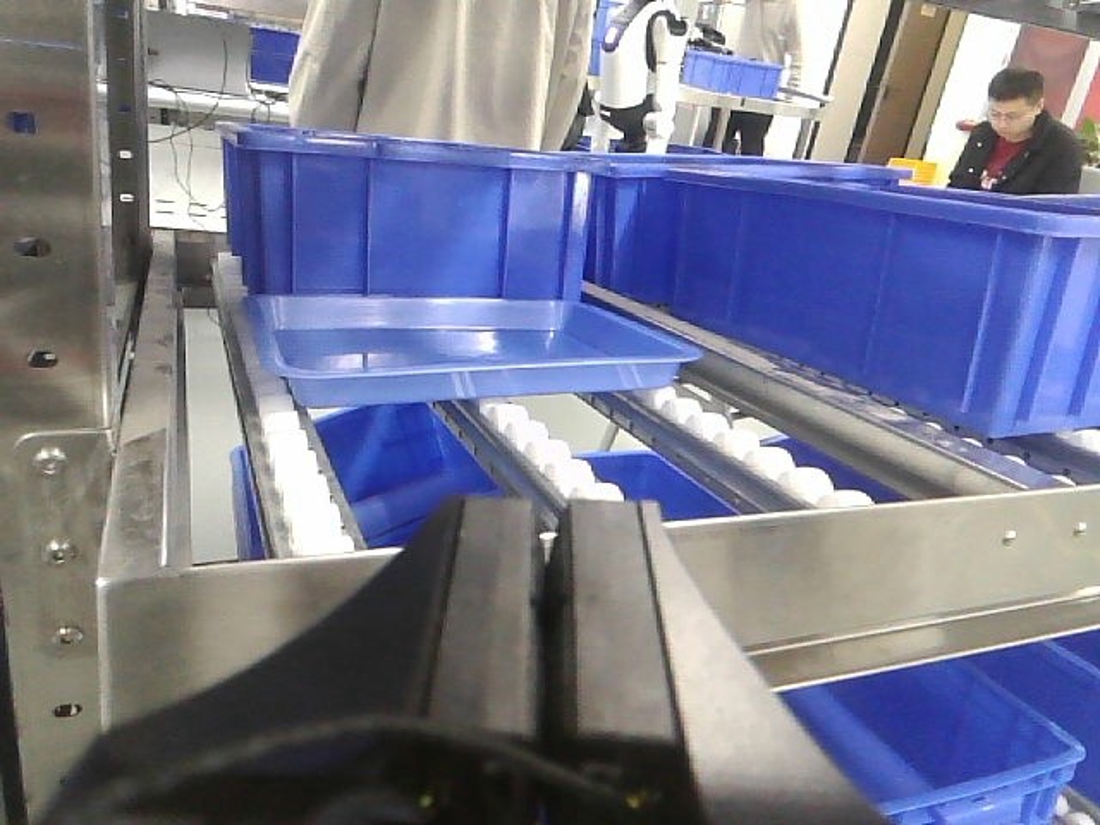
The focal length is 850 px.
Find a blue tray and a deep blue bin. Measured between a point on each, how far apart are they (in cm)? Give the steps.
Blue tray: at (349, 351), depth ≈ 72.0 cm
Deep blue bin: at (956, 308), depth ≈ 66.5 cm
Gap in the image plane ≈ 48.5 cm
Depth gap = 72.0 − 66.5 = 5.5 cm
Straight-line distance = √(gap in the image plane² + depth gap²) = √(48.5² + 5.5²) = 48.8 cm
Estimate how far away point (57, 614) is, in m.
0.39
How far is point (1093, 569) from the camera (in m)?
0.52
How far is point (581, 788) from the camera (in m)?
0.07
